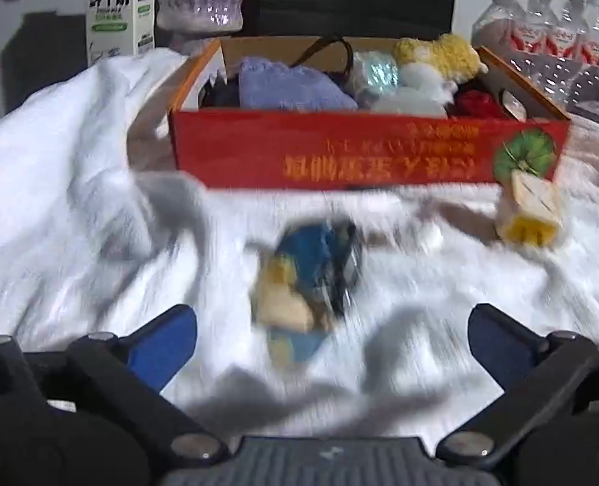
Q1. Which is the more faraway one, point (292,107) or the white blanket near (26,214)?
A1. point (292,107)

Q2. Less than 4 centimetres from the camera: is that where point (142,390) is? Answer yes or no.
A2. no

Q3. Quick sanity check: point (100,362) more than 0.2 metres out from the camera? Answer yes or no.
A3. no

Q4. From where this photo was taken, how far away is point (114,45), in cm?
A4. 50.3 centimetres

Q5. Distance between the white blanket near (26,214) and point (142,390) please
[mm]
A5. 284 millimetres

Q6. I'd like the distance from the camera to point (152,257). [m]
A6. 0.232 metres

